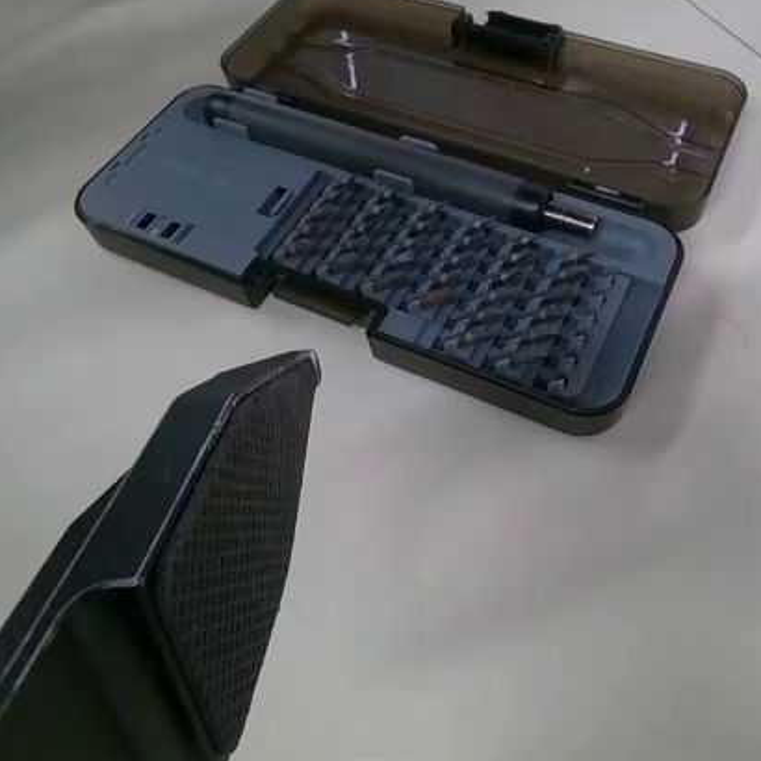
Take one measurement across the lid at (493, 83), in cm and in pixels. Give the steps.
Real size ≈ 20.5 cm
Opposite edges: (269, 11), (721, 157)
Size in the image = √((721 - 269)² + (157 - 11)²) = 475 px
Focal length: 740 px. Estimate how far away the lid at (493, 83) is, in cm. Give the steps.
Depth = focal length × real size / size in the image = 740 × 20.5 / 475 = 31.9 cm
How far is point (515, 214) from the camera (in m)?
0.25
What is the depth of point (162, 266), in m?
0.25
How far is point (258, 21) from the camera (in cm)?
31.9
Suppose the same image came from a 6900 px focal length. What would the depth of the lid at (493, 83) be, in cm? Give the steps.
Depth = focal length × real size / size in the image = 6900 × 20.5 / 475 = 297.8 cm
